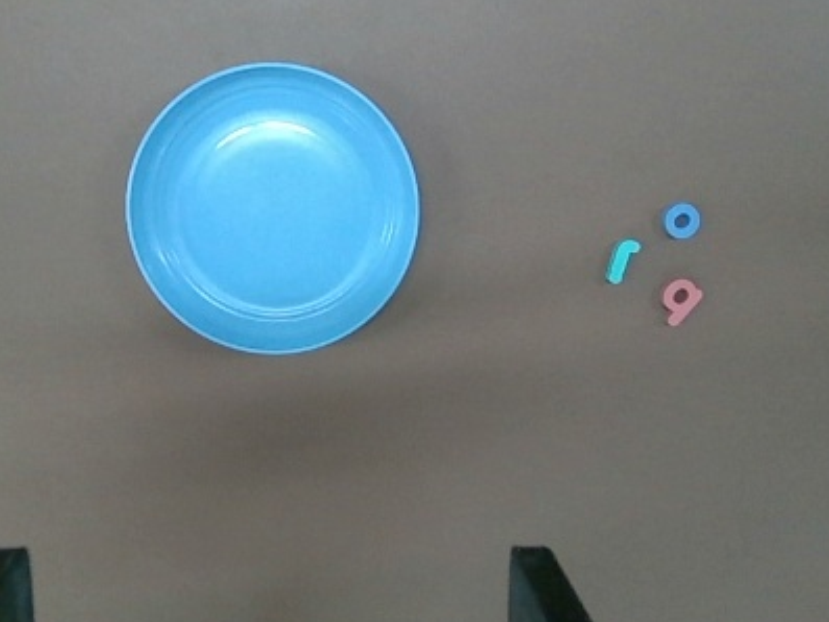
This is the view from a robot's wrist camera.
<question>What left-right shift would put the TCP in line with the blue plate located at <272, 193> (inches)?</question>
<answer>Left 1.0 inches.</answer>
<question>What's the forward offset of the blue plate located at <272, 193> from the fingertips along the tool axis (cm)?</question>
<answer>40.7 centimetres.</answer>
